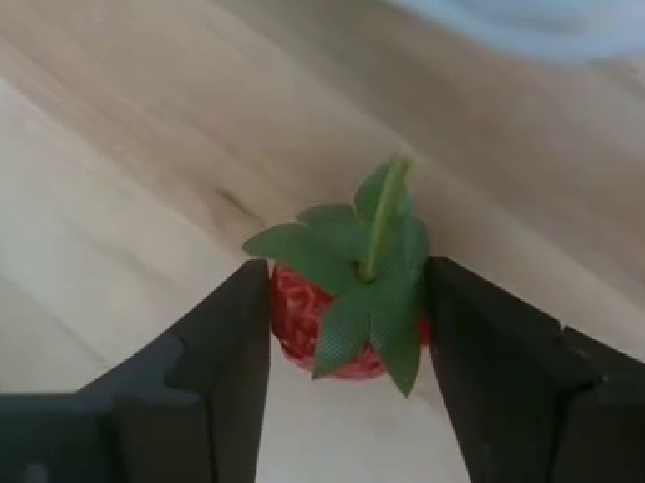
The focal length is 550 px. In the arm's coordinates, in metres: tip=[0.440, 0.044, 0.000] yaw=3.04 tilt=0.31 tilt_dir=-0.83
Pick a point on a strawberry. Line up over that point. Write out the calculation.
Strawberry: pixel (348, 254)
Spot straight below the gripper: (349, 278)
Error right in the image ≈ 0.000 m
Error up in the image ≈ 0.007 m
Image right, in the arm's axes = (cos(yaw), sin(yaw)) = (cos(3.04), sin(3.04)) = (-0.995, 0.101)
Image up, in the arm's axes = (-sin(yaw), cos(yaw)) = (-0.101, -0.995)
Move = error right * image right + error up * image up = 0.000 * (-0.995, 0.101) + 0.007 * (-0.101, -0.995) = (-0.001, -0.007) m
Target = tip + move = (0.440, 0.044) + (-0.001, -0.007) = (0.439, 0.037) m
Length of the move = sqrt((-0.001)^2 + (-0.007)^2) = 0.007 m
Lined up to begin with (within 0.02 m)? 0.007 < 0.02, so yes
